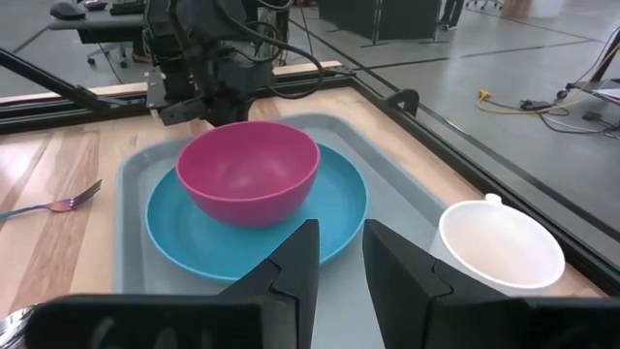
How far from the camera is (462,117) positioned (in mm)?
2445

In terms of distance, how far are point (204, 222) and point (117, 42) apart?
0.939 meters

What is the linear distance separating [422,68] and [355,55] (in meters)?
0.754

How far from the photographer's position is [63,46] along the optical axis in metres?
3.389

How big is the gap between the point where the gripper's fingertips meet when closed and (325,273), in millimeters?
226

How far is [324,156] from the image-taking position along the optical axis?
1.413 ft

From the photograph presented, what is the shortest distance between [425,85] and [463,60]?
947 mm

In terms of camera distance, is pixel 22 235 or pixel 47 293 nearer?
pixel 47 293

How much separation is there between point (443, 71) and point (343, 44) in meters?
1.281

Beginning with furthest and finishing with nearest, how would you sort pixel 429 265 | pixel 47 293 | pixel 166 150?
pixel 166 150
pixel 47 293
pixel 429 265

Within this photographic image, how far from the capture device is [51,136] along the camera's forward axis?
524 mm

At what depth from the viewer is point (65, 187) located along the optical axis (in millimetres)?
421

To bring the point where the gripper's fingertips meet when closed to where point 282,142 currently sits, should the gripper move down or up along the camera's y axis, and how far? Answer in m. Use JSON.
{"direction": "up", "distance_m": 0.059}

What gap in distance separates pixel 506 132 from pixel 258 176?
2.424 m

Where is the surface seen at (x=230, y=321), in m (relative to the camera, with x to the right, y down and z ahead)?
(-0.009, 0.017, 0.036)

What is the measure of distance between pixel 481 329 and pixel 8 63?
0.688 meters

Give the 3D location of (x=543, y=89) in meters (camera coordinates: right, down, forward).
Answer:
(2.143, -0.803, 2.884)

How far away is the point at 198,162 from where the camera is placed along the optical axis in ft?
1.170

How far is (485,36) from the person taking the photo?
4241 mm

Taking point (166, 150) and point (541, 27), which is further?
point (541, 27)

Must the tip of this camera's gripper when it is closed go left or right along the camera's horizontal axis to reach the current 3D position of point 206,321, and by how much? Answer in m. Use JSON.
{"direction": "left", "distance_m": 0.023}

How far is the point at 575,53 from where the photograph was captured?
3658 millimetres

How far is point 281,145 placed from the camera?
384 mm

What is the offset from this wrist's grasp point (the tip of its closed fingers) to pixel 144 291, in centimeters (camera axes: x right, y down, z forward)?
(-17.1, 9.1, 19.0)

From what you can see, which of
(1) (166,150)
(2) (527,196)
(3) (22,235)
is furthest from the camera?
(2) (527,196)

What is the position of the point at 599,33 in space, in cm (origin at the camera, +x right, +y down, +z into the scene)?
(353.8, -176.4, 386.0)

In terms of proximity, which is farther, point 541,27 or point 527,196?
point 541,27
